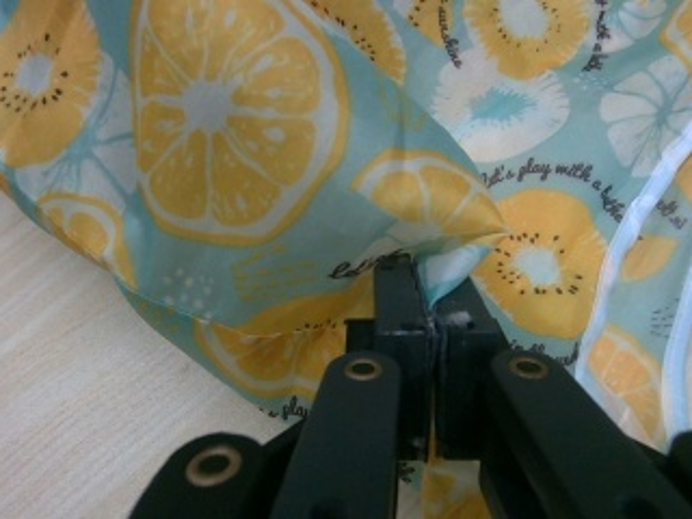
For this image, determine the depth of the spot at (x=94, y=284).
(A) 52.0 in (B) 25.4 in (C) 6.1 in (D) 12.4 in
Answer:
C
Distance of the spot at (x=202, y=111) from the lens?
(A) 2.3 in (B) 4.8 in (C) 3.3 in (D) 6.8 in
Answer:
C
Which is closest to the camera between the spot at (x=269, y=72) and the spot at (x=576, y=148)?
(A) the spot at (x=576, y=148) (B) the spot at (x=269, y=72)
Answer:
B
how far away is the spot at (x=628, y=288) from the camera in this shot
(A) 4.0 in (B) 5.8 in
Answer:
B
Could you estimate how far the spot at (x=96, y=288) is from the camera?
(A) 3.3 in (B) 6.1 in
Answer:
B
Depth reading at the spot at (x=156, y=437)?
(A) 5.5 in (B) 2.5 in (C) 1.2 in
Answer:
A
